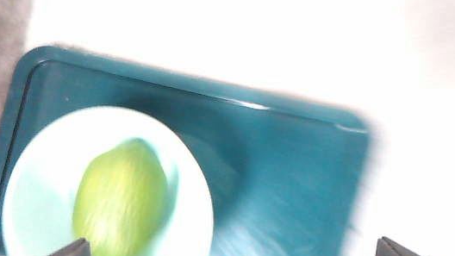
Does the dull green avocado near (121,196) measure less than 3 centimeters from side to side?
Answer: No
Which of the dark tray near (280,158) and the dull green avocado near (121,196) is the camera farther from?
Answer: The dark tray
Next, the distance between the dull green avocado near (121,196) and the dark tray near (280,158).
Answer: Around 0.108 meters
